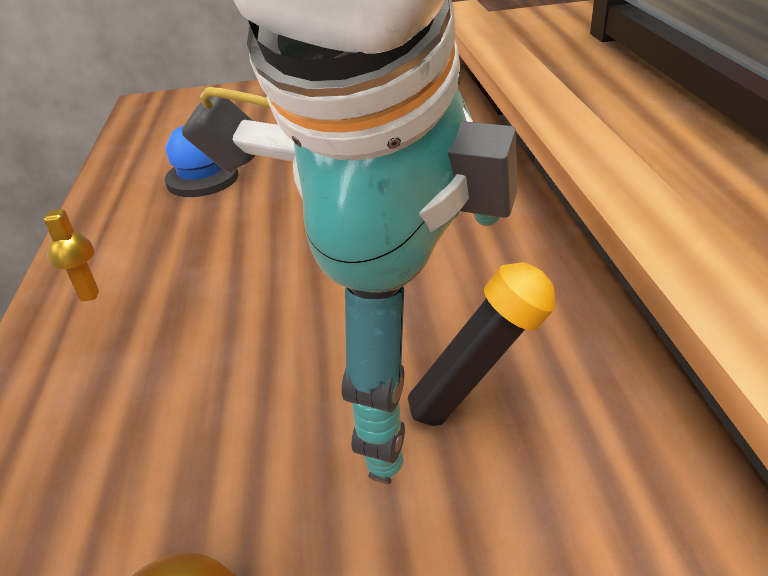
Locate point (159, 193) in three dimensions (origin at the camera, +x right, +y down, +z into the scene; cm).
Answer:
(-22.1, -9.3, 63.9)

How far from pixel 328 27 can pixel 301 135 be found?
35mm

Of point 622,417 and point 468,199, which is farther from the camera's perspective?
point 622,417

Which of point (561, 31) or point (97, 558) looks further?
point (561, 31)

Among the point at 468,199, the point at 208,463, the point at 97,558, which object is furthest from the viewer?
the point at 208,463

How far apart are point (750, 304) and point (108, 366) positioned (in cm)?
39.9

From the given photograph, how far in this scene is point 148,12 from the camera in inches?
55.78

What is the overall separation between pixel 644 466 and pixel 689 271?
11.5 cm

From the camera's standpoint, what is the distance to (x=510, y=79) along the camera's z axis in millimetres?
639

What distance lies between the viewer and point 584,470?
350 millimetres

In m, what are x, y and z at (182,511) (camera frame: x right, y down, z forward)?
(-0.108, 0.119, 0.347)

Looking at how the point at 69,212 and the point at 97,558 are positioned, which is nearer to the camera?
the point at 97,558

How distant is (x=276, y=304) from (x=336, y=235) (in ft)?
0.947

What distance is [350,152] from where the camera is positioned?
0.187 metres

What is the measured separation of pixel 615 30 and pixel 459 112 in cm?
60.7

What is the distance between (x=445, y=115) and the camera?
0.202 metres

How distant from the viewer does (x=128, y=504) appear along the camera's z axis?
353mm

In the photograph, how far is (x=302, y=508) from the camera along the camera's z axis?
34.3 centimetres

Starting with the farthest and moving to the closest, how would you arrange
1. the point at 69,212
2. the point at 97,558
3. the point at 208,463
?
the point at 69,212
the point at 208,463
the point at 97,558

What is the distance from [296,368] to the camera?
428 mm

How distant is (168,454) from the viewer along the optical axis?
14.89 inches

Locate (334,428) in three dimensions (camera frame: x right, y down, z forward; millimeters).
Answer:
(-29, 83, 385)

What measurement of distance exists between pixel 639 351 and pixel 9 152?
1.601 m
